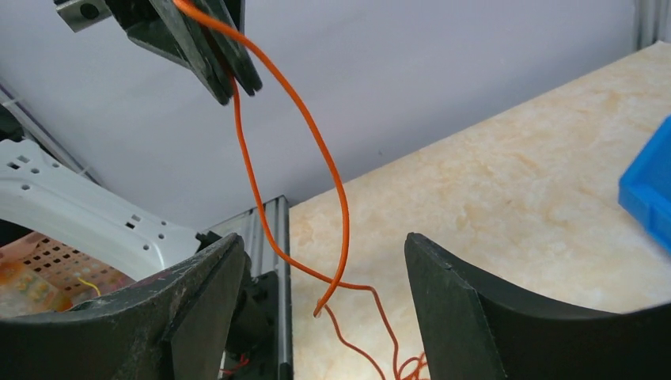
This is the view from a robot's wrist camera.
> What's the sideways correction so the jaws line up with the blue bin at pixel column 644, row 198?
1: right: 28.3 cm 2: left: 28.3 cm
1
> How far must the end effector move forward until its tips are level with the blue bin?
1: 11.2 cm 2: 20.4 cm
1
